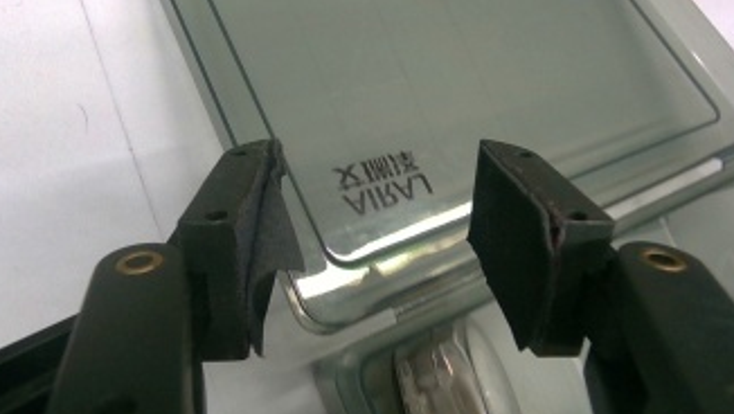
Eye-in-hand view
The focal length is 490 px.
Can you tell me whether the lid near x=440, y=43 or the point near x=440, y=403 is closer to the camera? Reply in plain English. Of the lid near x=440, y=43 and the point near x=440, y=403, the lower depth value goes to the point near x=440, y=403.
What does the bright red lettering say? The lettering is dark, not red; it reads AIRAJ.
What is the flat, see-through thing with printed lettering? A plastic container lid
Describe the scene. Two black gripper fingers with dark pads reach over a translucent plastic container lid with upside-down lettering on it. Below the lid is a rounded clear or pale item with something shiny in it. The surface around them is white.
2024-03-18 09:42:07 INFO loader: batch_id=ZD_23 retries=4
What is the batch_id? ZD_23
